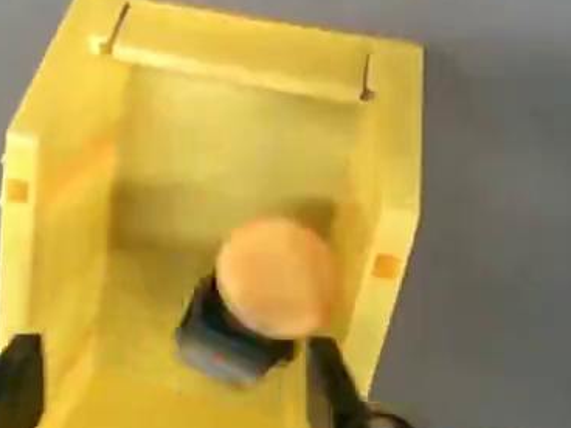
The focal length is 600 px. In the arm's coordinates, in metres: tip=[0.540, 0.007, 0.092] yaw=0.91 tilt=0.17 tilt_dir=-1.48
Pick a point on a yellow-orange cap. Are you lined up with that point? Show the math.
Yellow-orange cap: at (267, 286)
Going straight down, the gripper lands at: (218, 238)
Offset right in the picture ≈ 0.021 m
Offset up in the picture ≈ -0.001 m
Picture right, in the arm's axes = (cos(yaw), sin(yaw)) = (cos(0.91), sin(0.91)) = (0.614, 0.790)
Picture up, in the arm's axes = (-sin(yaw), cos(yaw)) = (-0.790, 0.614)
Move = offset right × picture right + offset up × picture up = 0.021 × (0.614, 0.790) + (-0.001) × (-0.790, 0.614) = (0.014, 0.016) m
New position = tip + move = (0.540, 0.007) + (0.014, 0.016) = (0.554, 0.023) m
Distance to move = √(0.014² + 0.016²) = 0.021 m
Lined up (within 0.02 m)? 0.021 ≥ 0.02, so no
